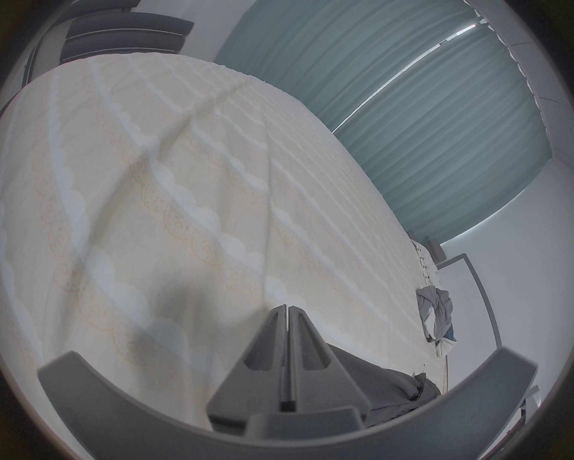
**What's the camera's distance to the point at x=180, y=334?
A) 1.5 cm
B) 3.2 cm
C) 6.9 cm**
C) 6.9 cm

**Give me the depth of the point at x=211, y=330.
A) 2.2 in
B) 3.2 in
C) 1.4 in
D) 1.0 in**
B) 3.2 in

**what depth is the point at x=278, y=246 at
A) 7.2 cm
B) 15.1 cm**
B) 15.1 cm

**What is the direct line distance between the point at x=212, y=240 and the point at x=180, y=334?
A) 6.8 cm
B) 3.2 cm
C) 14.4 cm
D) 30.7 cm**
A) 6.8 cm

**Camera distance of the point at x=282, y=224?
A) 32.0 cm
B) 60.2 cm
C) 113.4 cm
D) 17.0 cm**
D) 17.0 cm

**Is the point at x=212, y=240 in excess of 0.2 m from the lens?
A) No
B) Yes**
A) No

